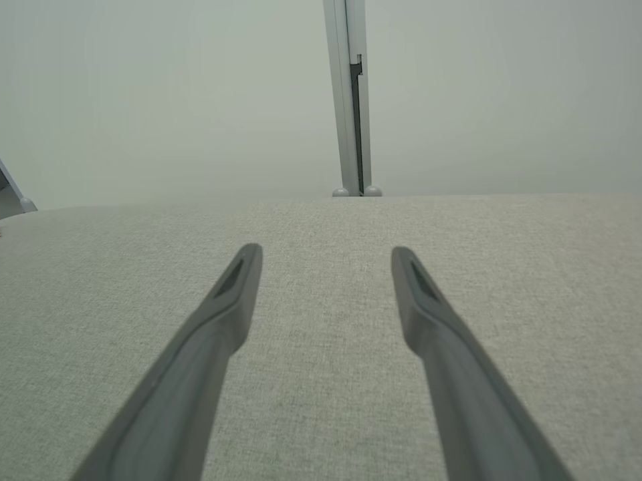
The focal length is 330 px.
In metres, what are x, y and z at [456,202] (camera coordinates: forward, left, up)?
(0.369, -0.154, 0.043)

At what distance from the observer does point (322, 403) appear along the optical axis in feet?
0.594

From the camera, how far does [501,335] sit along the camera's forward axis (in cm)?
20.1

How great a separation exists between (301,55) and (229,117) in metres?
0.195

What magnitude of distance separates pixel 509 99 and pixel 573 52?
109 mm

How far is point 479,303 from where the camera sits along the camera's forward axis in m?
0.224

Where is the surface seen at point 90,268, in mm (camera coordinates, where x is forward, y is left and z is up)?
(327, 229, -28)

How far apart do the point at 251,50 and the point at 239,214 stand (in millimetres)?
368

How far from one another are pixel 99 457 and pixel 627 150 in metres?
0.781

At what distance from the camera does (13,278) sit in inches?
13.27

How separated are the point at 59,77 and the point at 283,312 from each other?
822 mm

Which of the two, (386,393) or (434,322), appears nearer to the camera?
(434,322)

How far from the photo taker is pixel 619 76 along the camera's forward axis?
489 mm

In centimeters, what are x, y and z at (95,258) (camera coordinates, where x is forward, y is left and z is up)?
(34.5, 23.6, -1.9)

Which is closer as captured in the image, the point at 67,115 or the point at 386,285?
the point at 386,285

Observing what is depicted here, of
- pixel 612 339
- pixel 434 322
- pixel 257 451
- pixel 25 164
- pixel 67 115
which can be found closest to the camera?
pixel 434 322

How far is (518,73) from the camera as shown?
20.53 inches

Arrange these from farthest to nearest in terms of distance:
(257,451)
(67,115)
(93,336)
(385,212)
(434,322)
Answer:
(67,115), (385,212), (93,336), (257,451), (434,322)

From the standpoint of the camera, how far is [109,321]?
0.845 feet

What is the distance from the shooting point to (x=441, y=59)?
536 mm

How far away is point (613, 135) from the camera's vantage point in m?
0.536

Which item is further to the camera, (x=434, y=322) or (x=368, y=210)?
(x=368, y=210)

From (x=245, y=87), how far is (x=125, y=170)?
1.299 ft
